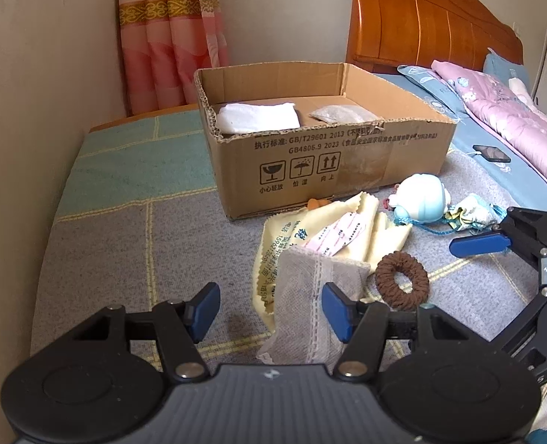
Please determine how far apart the yellow cloth at 367,233 and the bedspread at 133,256 are. [millimetres]
Answer: 192
The surface at 191,13 vs the yellow cloth at 367,233: is the first one nearer the camera?
Answer: no
Camera-wise, the bedspread at 133,256 or the surface at 367,108, which is closer?
Answer: bedspread at 133,256
Of the surface at 220,223 and the surface at 284,133, which lies nearer to the camera?
Answer: surface at 284,133
what depth is the surface at 169,257 at
[millimetres]
Answer: 207
What is the depth value of the surface at 243,85? [millimetres]
Answer: 390
Can you tell if the surface at 268,117 is more than 100 millimeters away from the camera?
Answer: yes
